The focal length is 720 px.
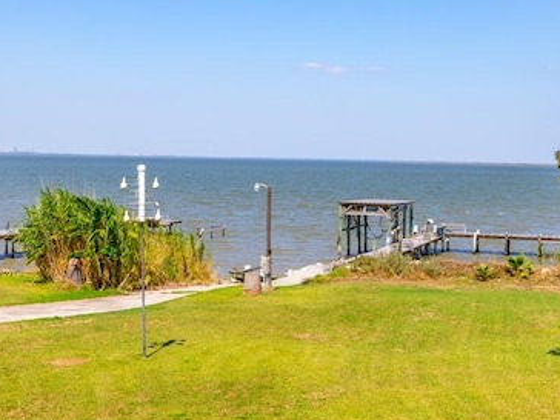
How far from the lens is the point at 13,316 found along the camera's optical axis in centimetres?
2082

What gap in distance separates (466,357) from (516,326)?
4246 millimetres

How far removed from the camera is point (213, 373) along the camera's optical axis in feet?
47.6

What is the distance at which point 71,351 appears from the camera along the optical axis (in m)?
16.0

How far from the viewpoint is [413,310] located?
2183 cm

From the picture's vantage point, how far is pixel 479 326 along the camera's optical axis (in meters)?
19.4

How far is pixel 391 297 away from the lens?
24358mm

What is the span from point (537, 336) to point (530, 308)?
428cm

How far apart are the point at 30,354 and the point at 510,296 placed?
16.6m

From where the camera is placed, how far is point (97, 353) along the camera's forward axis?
16.0 meters

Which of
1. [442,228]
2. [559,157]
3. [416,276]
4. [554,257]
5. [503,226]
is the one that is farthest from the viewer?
[503,226]

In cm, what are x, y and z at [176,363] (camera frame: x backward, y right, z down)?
(-1512, -217, 320)

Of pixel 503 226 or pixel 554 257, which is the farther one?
pixel 503 226

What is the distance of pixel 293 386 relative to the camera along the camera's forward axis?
13662 millimetres

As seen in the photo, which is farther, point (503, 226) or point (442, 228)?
point (503, 226)

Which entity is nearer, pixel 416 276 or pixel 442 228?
pixel 416 276

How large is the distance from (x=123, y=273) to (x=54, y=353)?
11781 millimetres

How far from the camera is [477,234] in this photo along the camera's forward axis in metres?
58.7

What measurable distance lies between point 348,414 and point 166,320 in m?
8.96

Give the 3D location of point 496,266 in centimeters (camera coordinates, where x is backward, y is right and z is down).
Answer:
(-3346, 995, 261)

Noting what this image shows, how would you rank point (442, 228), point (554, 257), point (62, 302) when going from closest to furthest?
point (62, 302) → point (554, 257) → point (442, 228)

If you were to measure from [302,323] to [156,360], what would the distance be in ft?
17.7

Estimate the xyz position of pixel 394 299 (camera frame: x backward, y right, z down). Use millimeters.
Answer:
(-23968, 3778, 2935)
